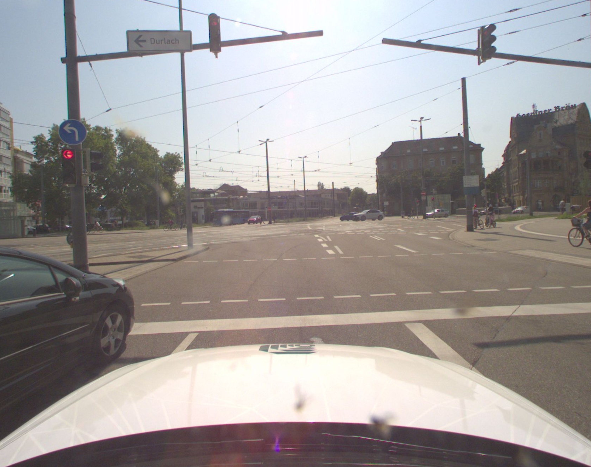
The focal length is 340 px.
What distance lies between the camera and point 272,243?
61.1ft

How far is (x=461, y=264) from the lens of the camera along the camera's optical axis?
10155mm

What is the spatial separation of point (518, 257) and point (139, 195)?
68.4m

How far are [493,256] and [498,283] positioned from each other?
5.24 m

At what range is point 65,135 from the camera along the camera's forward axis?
7.65 meters

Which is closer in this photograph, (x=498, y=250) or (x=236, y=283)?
(x=236, y=283)

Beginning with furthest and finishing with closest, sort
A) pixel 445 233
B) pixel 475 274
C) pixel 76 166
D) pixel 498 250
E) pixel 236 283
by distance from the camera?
pixel 76 166
pixel 445 233
pixel 498 250
pixel 475 274
pixel 236 283

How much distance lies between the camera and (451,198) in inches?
2782

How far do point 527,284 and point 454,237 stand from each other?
45.0ft

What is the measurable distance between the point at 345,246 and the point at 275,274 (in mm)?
7951

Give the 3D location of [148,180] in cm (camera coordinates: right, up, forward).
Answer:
(-2903, 1042, 6615)

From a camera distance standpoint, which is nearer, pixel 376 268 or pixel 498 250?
pixel 376 268

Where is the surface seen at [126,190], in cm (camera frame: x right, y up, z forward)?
(-3332, 847, 6595)

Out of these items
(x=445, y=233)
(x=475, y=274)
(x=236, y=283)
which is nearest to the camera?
(x=236, y=283)

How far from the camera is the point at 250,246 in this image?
17.3m

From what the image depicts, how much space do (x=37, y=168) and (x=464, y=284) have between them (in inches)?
2660

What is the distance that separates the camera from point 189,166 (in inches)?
596

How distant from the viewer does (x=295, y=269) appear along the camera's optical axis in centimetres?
987

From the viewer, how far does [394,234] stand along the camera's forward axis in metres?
23.0

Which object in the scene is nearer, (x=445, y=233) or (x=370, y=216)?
(x=445, y=233)

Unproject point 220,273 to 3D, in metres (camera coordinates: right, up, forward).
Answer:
(-2.07, -1.06, 9.39)

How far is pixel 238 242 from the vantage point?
779 inches

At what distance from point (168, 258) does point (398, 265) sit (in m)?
7.67
